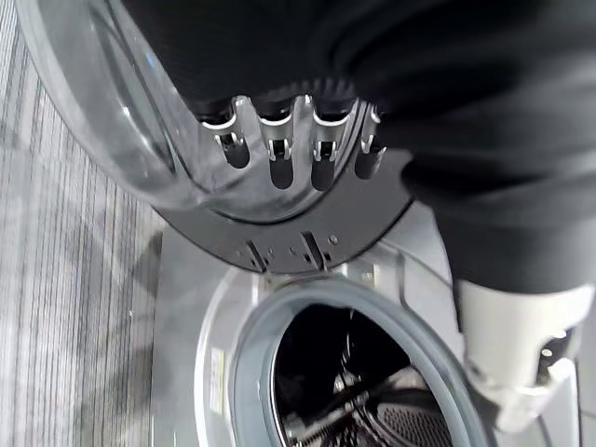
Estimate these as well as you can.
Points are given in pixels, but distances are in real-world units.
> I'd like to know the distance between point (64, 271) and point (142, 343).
190 millimeters.
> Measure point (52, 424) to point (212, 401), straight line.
278 millimeters.
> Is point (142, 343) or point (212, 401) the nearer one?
Point (212, 401).
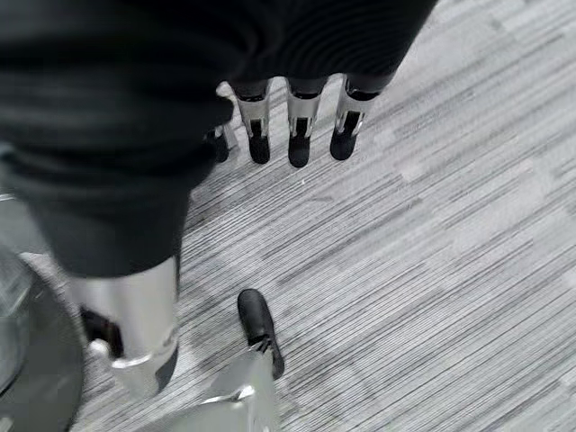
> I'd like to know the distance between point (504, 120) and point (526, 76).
120 millimeters.
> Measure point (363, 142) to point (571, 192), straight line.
433 millimeters.
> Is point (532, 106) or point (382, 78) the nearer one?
Point (382, 78).
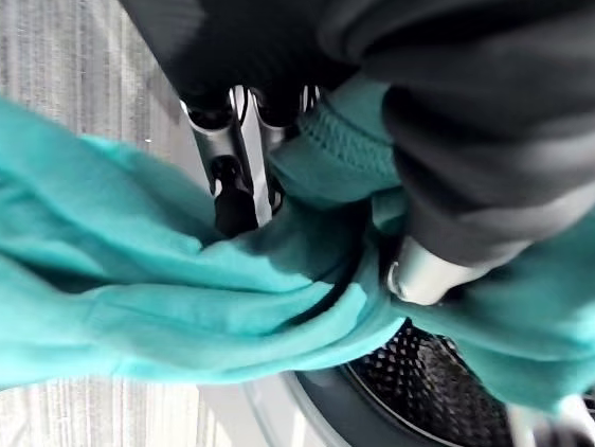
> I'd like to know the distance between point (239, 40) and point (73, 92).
476 millimeters.
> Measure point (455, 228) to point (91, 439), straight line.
673 millimeters.
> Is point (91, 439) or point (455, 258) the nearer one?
Point (455, 258).
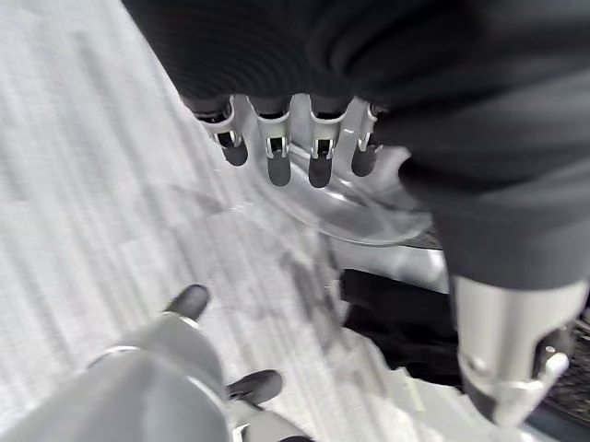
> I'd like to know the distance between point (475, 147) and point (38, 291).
696 millimeters.
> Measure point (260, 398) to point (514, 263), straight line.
693 millimeters.
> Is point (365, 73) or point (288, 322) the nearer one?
Point (365, 73).
